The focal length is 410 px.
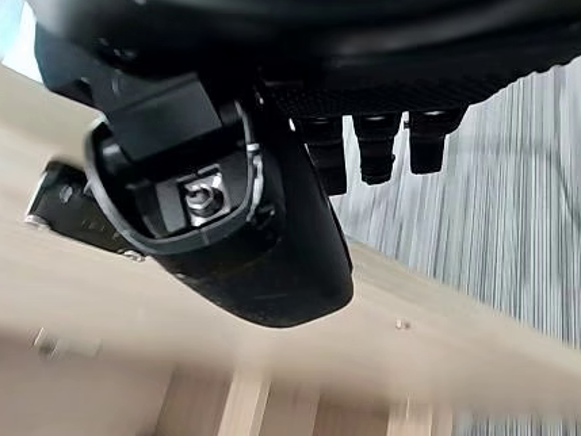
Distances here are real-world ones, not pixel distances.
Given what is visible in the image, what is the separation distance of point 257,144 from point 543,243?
0.84 meters

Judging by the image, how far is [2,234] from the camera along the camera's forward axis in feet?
0.53

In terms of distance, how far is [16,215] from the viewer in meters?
0.14

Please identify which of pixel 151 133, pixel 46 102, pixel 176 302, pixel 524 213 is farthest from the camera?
pixel 524 213

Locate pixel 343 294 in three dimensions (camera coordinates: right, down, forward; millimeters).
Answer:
(12, 18, 93)

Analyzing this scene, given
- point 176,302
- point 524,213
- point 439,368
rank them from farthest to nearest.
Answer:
1. point 524,213
2. point 439,368
3. point 176,302

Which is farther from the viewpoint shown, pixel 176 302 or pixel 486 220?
pixel 486 220

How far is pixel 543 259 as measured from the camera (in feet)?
2.40

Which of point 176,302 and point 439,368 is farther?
point 439,368

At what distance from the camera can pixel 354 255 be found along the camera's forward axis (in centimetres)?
14.9

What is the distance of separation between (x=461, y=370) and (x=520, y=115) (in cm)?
84.1

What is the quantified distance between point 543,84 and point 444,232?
39.8cm

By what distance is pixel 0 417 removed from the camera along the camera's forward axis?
19.44 inches

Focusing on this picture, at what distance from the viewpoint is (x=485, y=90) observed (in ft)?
0.22

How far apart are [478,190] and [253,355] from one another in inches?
30.18

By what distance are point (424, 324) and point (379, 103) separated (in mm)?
130

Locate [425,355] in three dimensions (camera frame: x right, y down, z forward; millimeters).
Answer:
(77, 78, 225)

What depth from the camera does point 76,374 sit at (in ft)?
1.76

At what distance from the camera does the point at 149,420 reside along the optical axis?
0.61m

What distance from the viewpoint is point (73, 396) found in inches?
21.19

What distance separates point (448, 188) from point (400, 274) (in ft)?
2.97

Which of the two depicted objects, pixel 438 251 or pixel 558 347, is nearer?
pixel 558 347

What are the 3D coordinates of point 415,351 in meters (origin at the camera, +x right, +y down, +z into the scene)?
(0.069, 0.073, 0.218)
